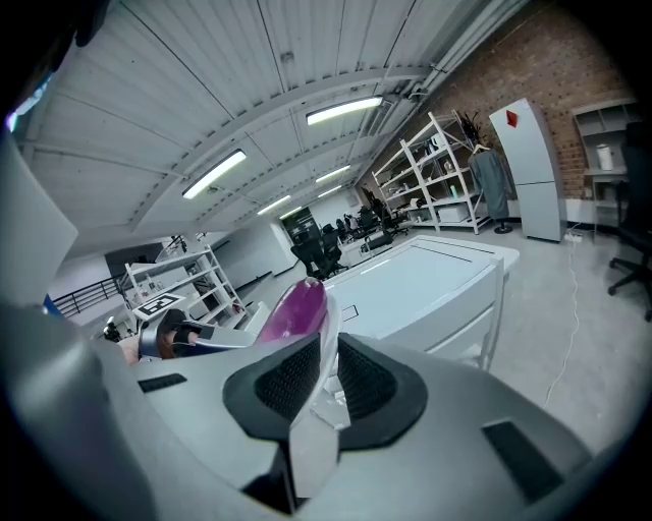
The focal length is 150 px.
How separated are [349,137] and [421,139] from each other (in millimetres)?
1689

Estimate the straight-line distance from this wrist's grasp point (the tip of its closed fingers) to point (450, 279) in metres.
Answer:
0.44

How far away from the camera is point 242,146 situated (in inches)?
75.64

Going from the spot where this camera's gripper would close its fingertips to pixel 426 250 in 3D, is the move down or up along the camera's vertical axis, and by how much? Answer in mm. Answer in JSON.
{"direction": "up", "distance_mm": 103}

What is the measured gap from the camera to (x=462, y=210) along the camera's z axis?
199.0cm

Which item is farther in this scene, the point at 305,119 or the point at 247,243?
the point at 247,243

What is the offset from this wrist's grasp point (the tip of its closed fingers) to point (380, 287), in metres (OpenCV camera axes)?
(0.191, 0.041, 0.449)

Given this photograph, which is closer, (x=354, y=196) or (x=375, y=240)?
(x=375, y=240)

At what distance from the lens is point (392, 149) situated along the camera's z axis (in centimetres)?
346.6

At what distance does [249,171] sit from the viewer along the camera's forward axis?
8.969 ft

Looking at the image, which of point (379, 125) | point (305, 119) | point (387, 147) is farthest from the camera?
point (387, 147)

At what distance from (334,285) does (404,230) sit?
11.662ft

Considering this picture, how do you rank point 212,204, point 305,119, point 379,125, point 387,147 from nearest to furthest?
point 305,119 < point 379,125 < point 212,204 < point 387,147

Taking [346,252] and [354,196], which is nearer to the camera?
[346,252]

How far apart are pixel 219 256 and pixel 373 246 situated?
532.2 cm

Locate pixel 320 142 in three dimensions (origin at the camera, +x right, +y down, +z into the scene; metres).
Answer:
(-0.239, -2.664, 2.936)

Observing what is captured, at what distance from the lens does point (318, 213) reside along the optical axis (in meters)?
5.07

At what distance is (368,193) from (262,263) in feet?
13.39

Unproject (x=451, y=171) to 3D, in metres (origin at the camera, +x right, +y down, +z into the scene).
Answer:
(1.829, -1.379, 1.784)

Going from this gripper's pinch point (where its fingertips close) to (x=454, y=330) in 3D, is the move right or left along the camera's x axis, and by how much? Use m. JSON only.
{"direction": "right", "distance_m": 0.301}

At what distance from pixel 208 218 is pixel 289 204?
2.53 metres

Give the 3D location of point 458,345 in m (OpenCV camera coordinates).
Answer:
(0.340, 0.222, 0.311)

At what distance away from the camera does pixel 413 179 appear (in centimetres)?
323.8

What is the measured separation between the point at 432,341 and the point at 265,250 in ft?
17.23

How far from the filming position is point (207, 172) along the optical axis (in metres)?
1.58

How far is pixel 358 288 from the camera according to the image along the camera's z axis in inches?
25.04

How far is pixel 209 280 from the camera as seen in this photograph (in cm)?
311.4
